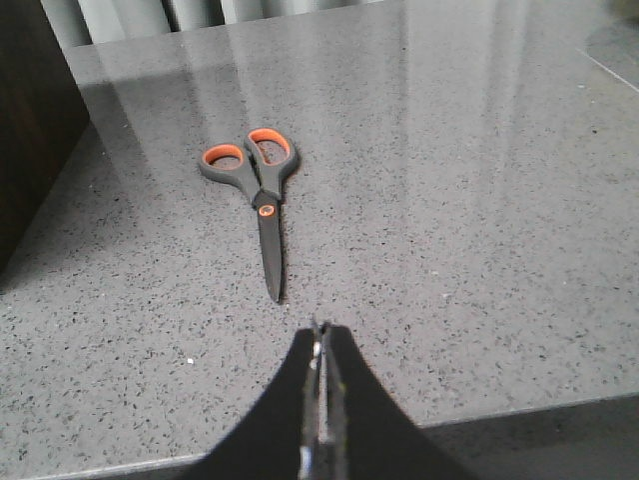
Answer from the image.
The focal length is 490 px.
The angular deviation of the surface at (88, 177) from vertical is 90°.
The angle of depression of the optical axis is 40°.
